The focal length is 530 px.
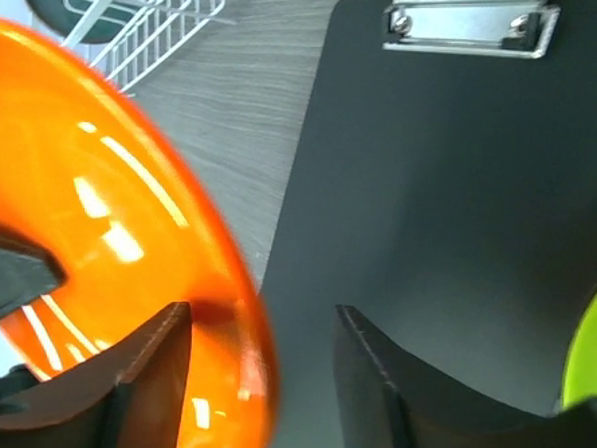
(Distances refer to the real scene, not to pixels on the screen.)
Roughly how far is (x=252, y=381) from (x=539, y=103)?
0.596ft

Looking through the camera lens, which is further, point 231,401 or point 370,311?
point 370,311

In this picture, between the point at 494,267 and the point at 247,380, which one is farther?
the point at 494,267

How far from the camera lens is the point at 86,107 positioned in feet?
0.413

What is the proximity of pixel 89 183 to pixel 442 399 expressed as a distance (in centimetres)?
11.4

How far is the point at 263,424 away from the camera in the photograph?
5.15 inches

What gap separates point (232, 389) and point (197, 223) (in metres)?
0.051

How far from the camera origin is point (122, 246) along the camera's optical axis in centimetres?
15.7

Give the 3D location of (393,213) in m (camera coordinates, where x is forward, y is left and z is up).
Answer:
(0.295, -0.052, 0.005)

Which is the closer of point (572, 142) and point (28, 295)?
point (28, 295)

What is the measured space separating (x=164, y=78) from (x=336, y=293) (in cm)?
35.3

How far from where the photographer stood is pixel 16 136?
0.153 m

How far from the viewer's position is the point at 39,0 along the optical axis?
57.1 centimetres

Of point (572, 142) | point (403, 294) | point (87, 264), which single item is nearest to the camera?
point (87, 264)

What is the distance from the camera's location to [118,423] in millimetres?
78

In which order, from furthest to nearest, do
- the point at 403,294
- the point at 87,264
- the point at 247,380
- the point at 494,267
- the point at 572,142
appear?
the point at 403,294
the point at 494,267
the point at 572,142
the point at 87,264
the point at 247,380

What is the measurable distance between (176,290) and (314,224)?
20.6cm

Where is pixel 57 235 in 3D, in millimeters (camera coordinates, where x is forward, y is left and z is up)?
(171, 81, -4)

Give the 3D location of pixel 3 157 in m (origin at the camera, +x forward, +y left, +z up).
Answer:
(0.161, 0.093, 0.021)

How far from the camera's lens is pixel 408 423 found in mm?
71

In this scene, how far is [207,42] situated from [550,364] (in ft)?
1.314

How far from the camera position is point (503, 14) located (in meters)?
0.248

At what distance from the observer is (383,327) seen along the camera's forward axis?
0.293 metres
